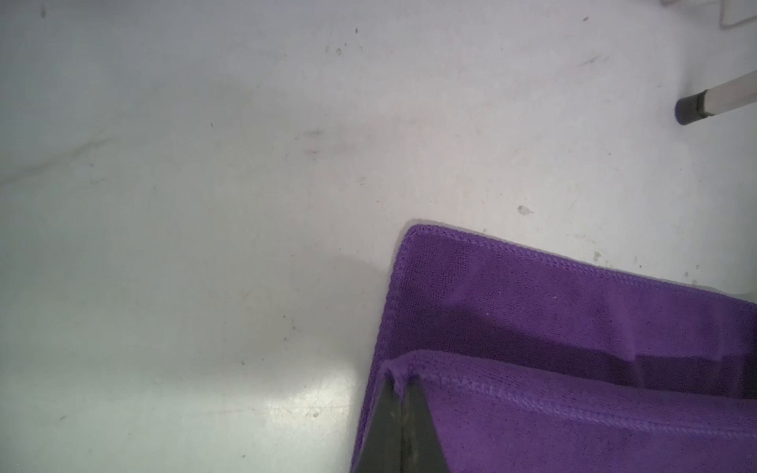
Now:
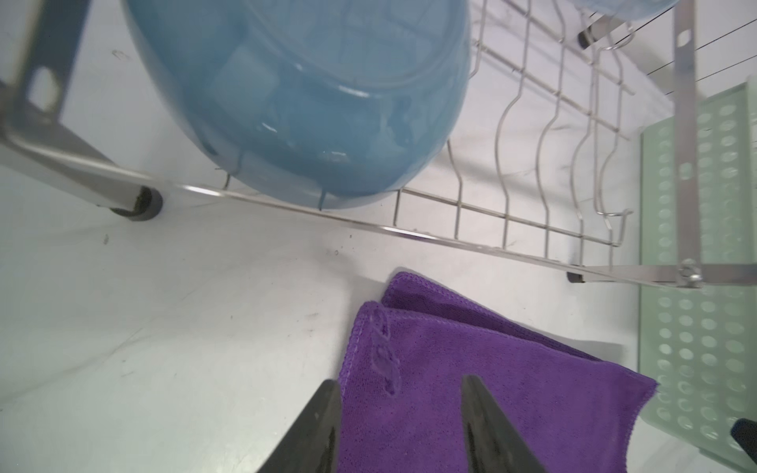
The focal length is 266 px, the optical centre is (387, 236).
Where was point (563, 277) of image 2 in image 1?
[670, 113]
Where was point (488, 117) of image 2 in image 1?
out of view
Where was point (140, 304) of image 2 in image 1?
[99, 98]
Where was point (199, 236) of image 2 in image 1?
[157, 17]
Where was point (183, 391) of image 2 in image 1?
[166, 209]
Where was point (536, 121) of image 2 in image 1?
out of view
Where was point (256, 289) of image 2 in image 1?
[239, 93]
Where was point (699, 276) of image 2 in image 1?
out of view
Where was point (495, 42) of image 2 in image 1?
out of view
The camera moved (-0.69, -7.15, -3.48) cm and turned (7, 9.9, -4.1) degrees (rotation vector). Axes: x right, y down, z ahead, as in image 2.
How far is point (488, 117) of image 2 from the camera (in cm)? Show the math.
In image 1: out of view, so can't triangulate
Estimated depth ≈ 20.1 cm
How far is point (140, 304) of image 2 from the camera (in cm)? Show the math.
In image 1: (99, 98)
Lens distortion: small, but non-square pixels can throw off triangulation
Estimated depth ≈ 11.6 cm
